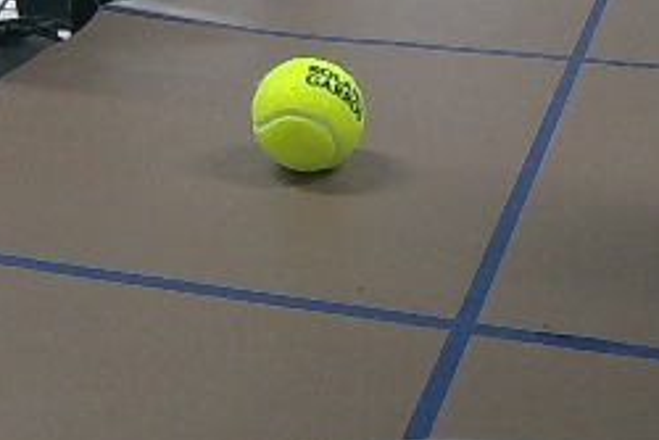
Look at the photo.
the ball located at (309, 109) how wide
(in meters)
0.064 m
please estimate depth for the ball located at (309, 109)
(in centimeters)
71.1 cm
